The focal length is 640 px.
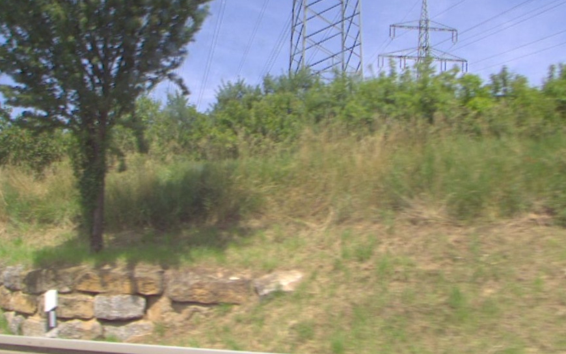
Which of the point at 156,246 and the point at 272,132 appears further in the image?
the point at 272,132

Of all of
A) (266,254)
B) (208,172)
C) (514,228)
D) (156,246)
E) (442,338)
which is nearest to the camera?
(442,338)

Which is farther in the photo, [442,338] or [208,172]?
[208,172]

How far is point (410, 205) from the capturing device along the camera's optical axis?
1054 centimetres

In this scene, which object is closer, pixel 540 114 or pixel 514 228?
pixel 514 228

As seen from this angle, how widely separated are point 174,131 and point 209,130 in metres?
2.33

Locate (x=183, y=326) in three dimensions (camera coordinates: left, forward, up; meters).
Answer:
(1.53, 9.52, -2.18)

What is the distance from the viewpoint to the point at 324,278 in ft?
31.2

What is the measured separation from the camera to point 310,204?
11.4 m

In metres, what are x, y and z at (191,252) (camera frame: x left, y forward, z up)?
(1.54, 10.62, -1.23)

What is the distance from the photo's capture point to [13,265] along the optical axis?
1148cm

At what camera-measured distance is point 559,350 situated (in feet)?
22.5

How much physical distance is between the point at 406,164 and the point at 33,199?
8.87m

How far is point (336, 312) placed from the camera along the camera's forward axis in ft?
28.4

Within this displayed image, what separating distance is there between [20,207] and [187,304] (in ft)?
23.1

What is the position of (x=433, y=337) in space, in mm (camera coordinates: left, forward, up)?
(-1844, 7737, -1887)

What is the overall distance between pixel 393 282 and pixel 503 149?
3430 millimetres

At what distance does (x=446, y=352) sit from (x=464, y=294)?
3.67 feet

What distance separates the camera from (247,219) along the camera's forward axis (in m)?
11.9

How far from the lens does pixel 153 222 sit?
12639 millimetres

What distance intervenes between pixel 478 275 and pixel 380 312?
1413 mm

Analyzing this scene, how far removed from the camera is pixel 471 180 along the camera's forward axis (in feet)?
34.4

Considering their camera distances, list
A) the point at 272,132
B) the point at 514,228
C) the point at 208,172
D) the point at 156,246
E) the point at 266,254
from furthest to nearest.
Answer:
the point at 272,132
the point at 208,172
the point at 156,246
the point at 266,254
the point at 514,228
